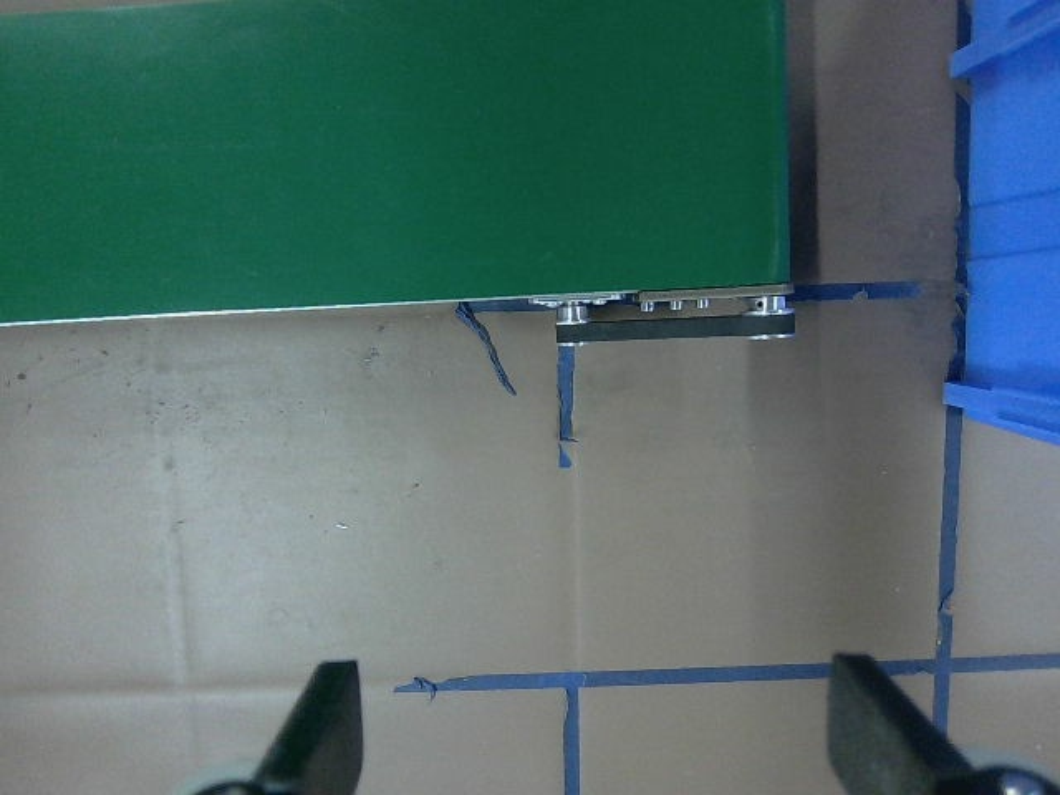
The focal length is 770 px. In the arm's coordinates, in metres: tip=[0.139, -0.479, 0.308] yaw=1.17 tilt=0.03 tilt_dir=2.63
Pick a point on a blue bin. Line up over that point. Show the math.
Blue bin: at (1011, 62)
Going straight down, the gripper lands at: (553, 462)
Offset right in the image ≈ 0.240 m
Offset up in the image ≈ 0.213 m
Image right, in the arm's axes = (cos(yaw), sin(yaw)) = (cos(1.17), sin(1.17)) = (0.390, 0.921)
Image up, in the arm's axes = (-sin(yaw), cos(yaw)) = (-0.921, 0.390)
Move = offset right × image right + offset up × image up = 0.240 × (0.390, 0.921) + 0.213 × (-0.921, 0.390) = (-0.103, 0.304) m
New position = tip + move = (0.139, -0.479) + (-0.103, 0.304) = (0.036, -0.175) m
Length of the move = √((-0.103)² + 0.304²) = 0.321 m
Already lined up (within 0.02 m)? 0.321 ≥ 0.02, so no
